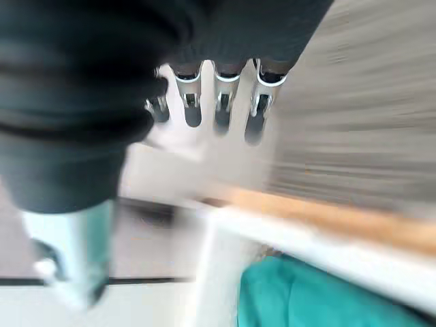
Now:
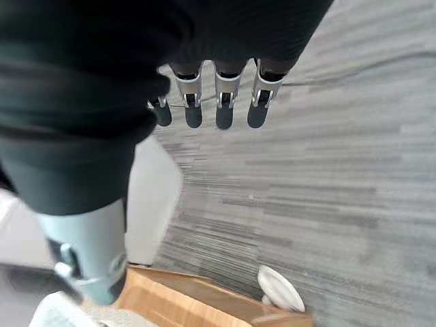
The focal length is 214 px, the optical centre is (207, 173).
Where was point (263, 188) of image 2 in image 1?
[345, 94]
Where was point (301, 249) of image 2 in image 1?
[392, 172]
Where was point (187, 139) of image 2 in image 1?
hidden
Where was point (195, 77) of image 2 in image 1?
on the gripper
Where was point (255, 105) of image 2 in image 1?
on the gripper
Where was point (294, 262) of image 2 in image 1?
[379, 186]
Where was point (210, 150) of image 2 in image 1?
hidden
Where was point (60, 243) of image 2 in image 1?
on the gripper
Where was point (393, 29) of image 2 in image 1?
out of view
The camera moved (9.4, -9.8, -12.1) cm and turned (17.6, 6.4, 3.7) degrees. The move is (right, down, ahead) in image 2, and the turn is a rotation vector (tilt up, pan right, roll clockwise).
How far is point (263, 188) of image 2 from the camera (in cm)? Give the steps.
Same point in image 1: (345, 94)
Lens distortion: small
Without the rotation = (345, 94) rotated by (-17.6, -6.4, -3.7) degrees = (303, 159)
Disparity in x = 303 - 263 = 40 px
Pixels from centre = 303 - 207 = 96 px
Depth = (focal length * move right - pixels from centre * move ahead) / disparity = (214 * 9.4 - 96 * (-12.1)) / 40 = (2011.6 - (-1161.6)) / 40 = 3173.2 / 40 = 79.3 cm
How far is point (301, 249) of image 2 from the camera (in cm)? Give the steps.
Same point in image 1: (392, 172)
Lens distortion: small
Without the rotation = (392, 172) rotated by (-17.6, -6.4, -3.7) degrees = (361, 226)
Disparity in x = 361 - 301 = 60 px
Pixels from centre = 361 - 207 = 154 px
Depth = (focal length * move right - pixels from centre * move ahead) / disparity = (214 * 9.4 - 154 * (-12.1)) / 60 = (2011.6 - (-1863.4)) / 60 = 3875 / 60 = 64.6 cm
